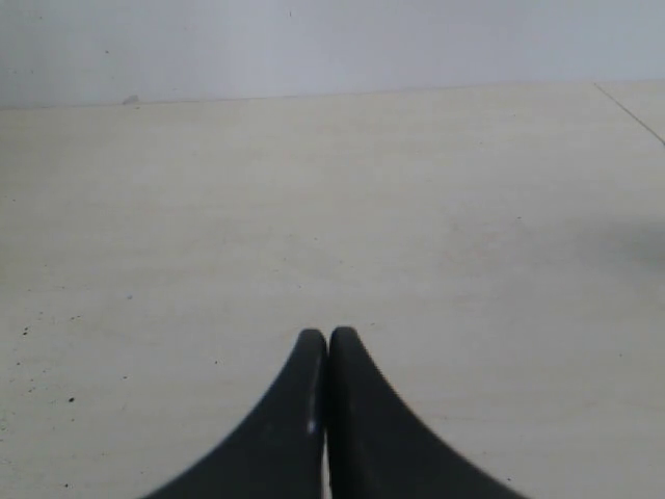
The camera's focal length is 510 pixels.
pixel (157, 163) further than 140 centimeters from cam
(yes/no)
no

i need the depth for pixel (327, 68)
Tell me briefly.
The z-distance from the camera to pixel (327, 68) is 66.4 centimeters.

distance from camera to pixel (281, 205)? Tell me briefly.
Looking through the camera, pixel (281, 205) is about 49.2 centimeters away.

